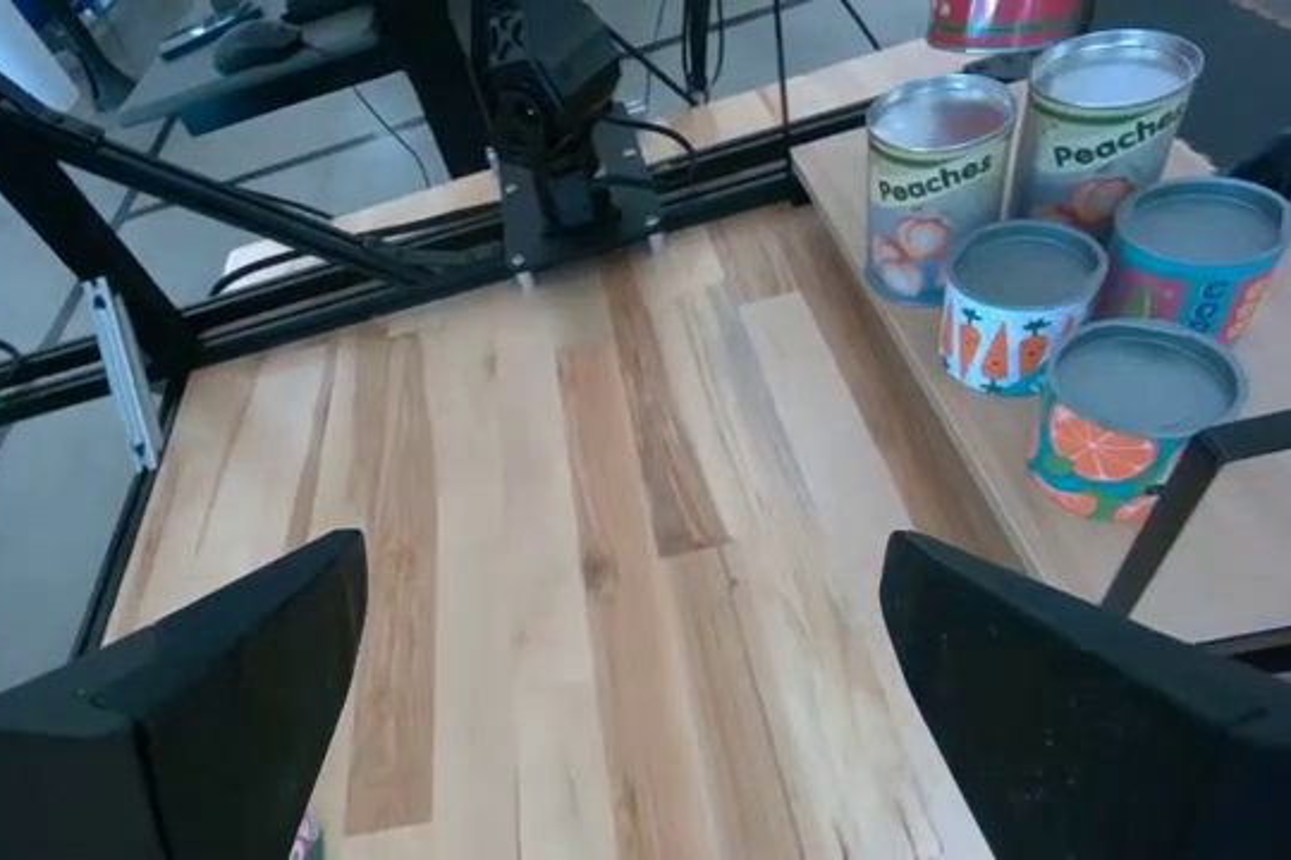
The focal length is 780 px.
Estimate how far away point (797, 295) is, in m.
0.53
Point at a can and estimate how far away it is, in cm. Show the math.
Pixel: (940, 120)
Edge pixels: (940, 77), (940, 302)
Apparent span = 302 - 77 = 225 px
Real span ≈ 11.4 cm
Depth = focal length * real span / apparent span = 780 * 11.4 / 225 = 39.5 cm
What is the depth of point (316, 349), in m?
0.65
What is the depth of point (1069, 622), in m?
0.08
